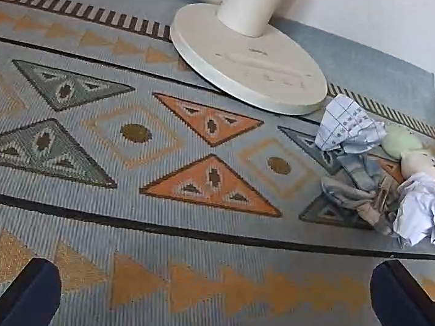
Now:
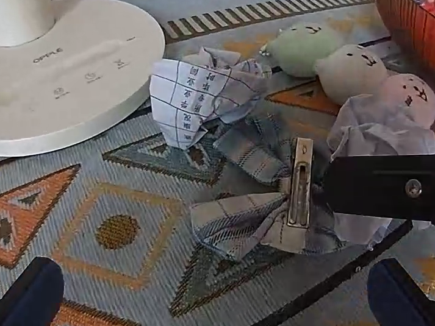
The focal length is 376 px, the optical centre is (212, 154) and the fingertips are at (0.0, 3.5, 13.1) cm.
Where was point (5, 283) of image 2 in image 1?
[205, 151]
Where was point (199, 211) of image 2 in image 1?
[327, 179]
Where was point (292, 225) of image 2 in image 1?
[374, 209]
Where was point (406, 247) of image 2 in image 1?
[414, 264]
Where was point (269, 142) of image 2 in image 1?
[369, 171]
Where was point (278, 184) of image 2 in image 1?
[369, 191]
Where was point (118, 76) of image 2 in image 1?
[299, 91]
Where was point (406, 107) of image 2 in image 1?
out of view
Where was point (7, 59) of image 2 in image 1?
[230, 36]
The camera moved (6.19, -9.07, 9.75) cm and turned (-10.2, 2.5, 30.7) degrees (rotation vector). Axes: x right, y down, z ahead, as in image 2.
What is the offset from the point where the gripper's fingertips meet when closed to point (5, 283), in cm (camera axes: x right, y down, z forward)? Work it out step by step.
Same point in image 1: (205, 151)
Lens distortion: too large to triangulate
Estimated depth ≈ 13.4 cm
Right of the camera ≈ -8.7 cm
Down from the camera ≈ 5.5 cm
Offset = (right, down, depth) − fingertips = (-8.7, 5.5, 13.4) − (0.0, 3.5, 13.1) = (-8.7, 2.0, 0.3) cm
Between the fingers? no
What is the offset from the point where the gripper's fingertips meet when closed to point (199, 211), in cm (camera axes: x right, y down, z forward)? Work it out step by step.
Same point in image 1: (327, 179)
Lens distortion: small
With the camera's turn undone = (327, 179) rotated by (10.2, -2.5, -30.7) degrees = (291, 57)
Shift in y = 57 − 211 = -154 px
Pixels from centre = 57 − 154 = -97 px
Depth = (focal length × move down − pixels from centre × move ahead) / shift = (376 × (-9.07) − (-97) × 9.75) / (-154) = (-3410.32 − (-945.75)) / (-154) = -2464.57 / (-154) = 16.0 cm
Right of the camera = (x − centre x) × depth / focal length = (199 − 212) × 16.0 / 376 = -0.6 cm
Down from the camera = (y − centre y) × depth / focal length = (211 − 154) × 16.0 / 376 = 2.4 cm
Offset = (right, down, depth) − fingertips = (-0.6, 2.4, 16.0) − (0.0, 3.5, 13.1) = (-0.6, -1.1, 2.9) cm
Between the fingers? no
